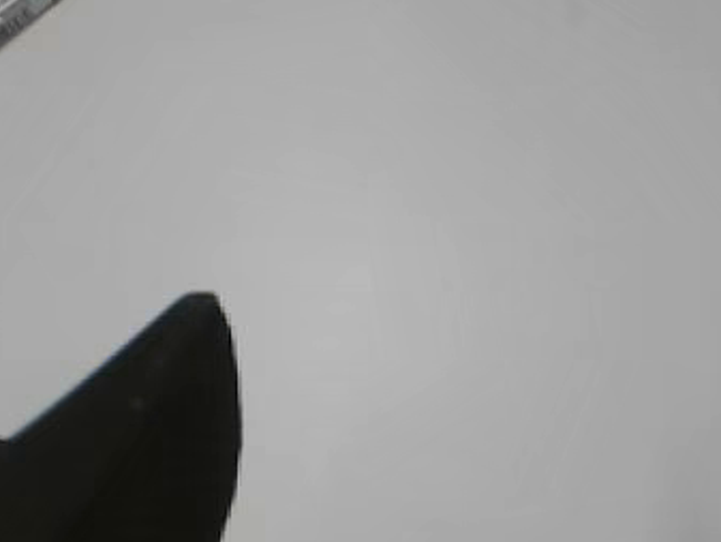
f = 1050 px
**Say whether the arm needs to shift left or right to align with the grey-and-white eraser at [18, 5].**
Left

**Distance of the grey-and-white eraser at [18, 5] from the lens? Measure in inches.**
16.7in

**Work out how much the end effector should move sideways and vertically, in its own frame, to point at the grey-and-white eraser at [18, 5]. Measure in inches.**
7.3in to the left, 1.9in down

